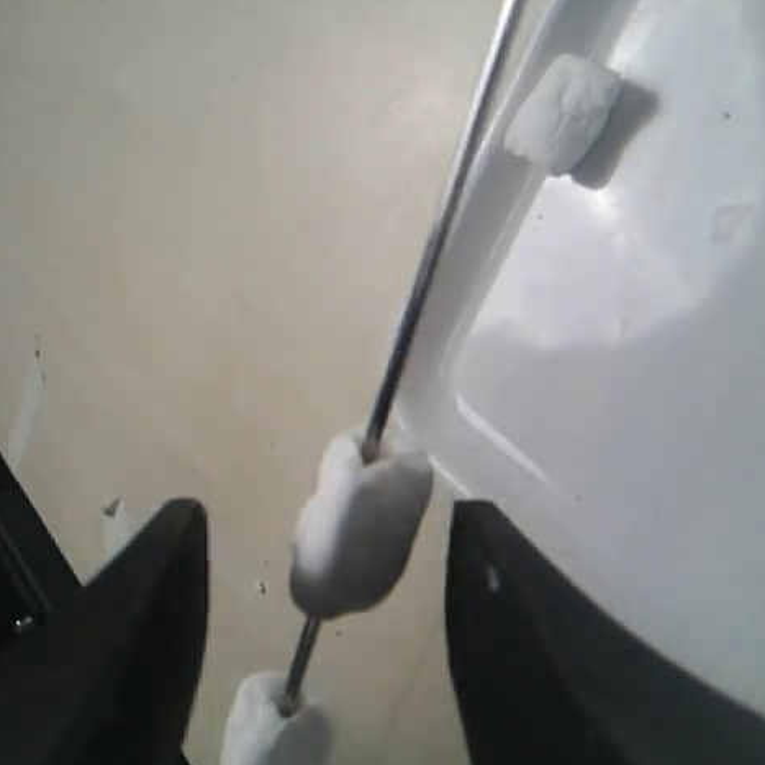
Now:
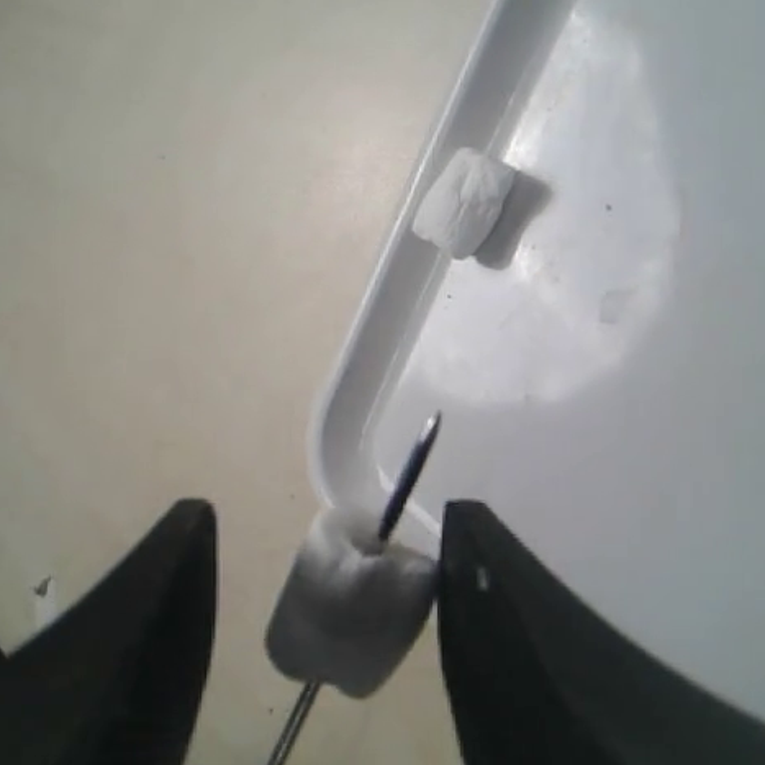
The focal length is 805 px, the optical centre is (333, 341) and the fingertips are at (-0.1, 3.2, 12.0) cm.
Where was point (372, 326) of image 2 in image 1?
[456, 249]
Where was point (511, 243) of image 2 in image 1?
[614, 157]
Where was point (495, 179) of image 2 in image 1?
[600, 87]
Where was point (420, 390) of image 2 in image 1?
[504, 315]
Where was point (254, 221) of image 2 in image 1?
[328, 144]
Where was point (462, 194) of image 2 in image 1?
[564, 104]
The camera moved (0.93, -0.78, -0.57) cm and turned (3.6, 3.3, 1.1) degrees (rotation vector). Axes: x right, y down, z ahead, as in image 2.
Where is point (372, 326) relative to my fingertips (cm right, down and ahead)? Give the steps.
Same point in image 1: (456, 249)
Lens distortion: small
Corrected for the turn = (456, 249) rotated by (-3.6, -3.3, -1.1) degrees = (407, 299)
Shift in x = 407 - 372 = 35 px
Pixels from centre = 407 - 333 = 74 px
Depth = (focal length * move right - pixels from centre * move ahead) / shift = (805 * 0.93 - 74 * (-0.57)) / 35 = (748.65 - (-42.18)) / 35 = 790.83 / 35 = 22.6 cm
Right of the camera = (x - centre x) * depth / focal length = (372 - 333) * 22.6 / 805 = 1.1 cm
Down from the camera = (y - centre y) * depth / focal length = (326 - 341) * 22.6 / 805 = -0.4 cm
Offset = (right, down, depth) - fingertips = (1.1, -0.4, 22.6) - (-0.1, 3.2, 12.0) = (1.2, -3.6, 10.6) cm
Would the fingertips close on that exact spot? no
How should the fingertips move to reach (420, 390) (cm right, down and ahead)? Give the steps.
Same point in image 1: (504, 315)
Lens distortion: small
Corrected for the turn = (504, 315) rotated by (-3.6, -3.3, -1.1) degrees = (456, 363)
Shift in x = 456 - 420 = 36 px
Pixels from centre = 456 - 333 = 123 px
Depth = (focal length * move right - pixels from centre * move ahead) / shift = (805 * 0.93 - 123 * (-0.57)) / 36 = (748.65 - (-70.11)) / 36 = 818.76 / 36 = 22.7 cm
Right of the camera = (x - centre x) * depth / focal length = (420 - 333) * 22.7 / 805 = 2.5 cm
Down from the camera = (y - centre y) * depth / focal length = (390 - 341) * 22.7 / 805 = 1.4 cm
Offset = (right, down, depth) - fingertips = (2.5, 1.4, 22.7) - (-0.1, 3.2, 12.0) = (2.6, -1.8, 10.7) cm
Would the fingertips close on that exact spot? no
